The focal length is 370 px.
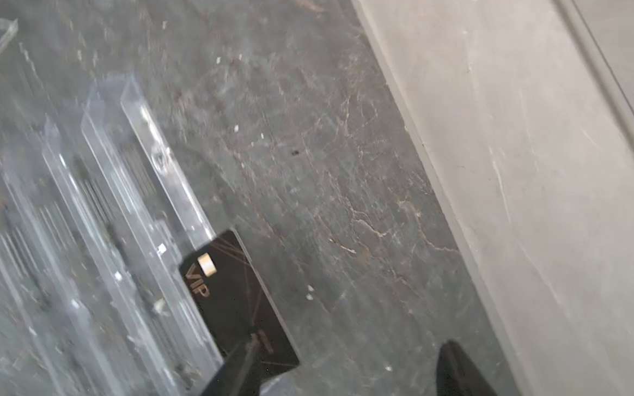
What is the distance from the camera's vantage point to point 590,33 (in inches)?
11.98

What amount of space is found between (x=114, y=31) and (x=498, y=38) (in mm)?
389

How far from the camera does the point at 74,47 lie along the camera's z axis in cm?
32.5

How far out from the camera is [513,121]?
0.39 m

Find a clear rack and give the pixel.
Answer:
(122, 217)

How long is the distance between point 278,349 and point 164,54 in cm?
27.5

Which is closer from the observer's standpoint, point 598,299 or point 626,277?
point 626,277

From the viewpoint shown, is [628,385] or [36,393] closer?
[36,393]

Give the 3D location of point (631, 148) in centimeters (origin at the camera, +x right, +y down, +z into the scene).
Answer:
(29.1, -4.2, 31.0)

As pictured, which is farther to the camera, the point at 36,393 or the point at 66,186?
the point at 66,186

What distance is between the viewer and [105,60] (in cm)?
33.3

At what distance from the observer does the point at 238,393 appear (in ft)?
0.27

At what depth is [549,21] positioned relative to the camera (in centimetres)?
32.8

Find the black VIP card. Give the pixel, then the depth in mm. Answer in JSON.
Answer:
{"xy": [236, 302], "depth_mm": 236}

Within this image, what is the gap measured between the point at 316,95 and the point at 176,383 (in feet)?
0.94

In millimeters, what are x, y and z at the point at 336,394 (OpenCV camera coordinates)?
(20, 162, 355)

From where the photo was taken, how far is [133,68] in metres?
0.34

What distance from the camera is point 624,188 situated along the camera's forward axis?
325 mm

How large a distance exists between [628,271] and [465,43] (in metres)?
0.28
